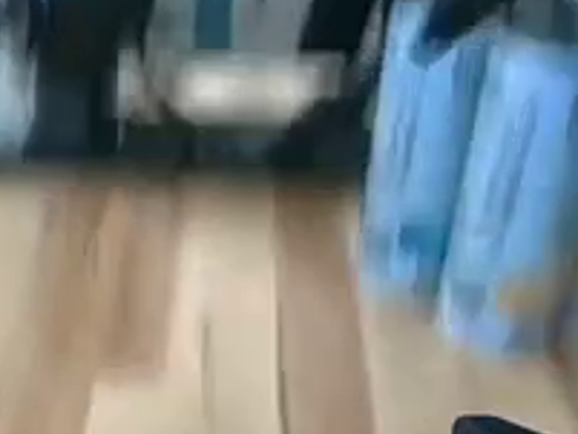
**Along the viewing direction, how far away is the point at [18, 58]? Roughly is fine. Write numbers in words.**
Twenty-eight inches

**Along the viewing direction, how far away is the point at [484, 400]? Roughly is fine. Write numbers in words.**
Eighteen inches

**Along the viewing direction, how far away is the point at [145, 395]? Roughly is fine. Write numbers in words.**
Eighteen inches

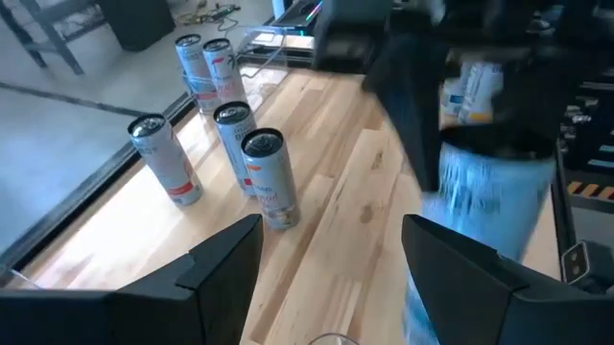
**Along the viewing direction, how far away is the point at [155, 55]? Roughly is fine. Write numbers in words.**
One hundred twenty-eight inches

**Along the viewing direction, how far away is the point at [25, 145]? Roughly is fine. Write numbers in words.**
Ninety-four inches

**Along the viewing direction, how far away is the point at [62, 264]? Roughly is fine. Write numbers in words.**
Nineteen inches

